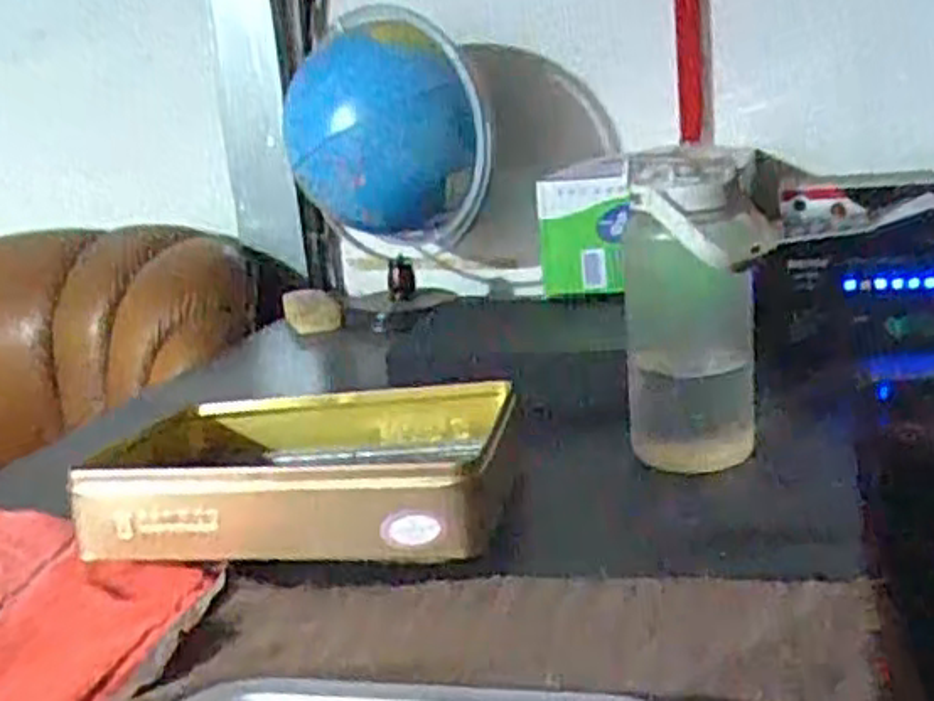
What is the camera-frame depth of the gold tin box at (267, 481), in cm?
75.4
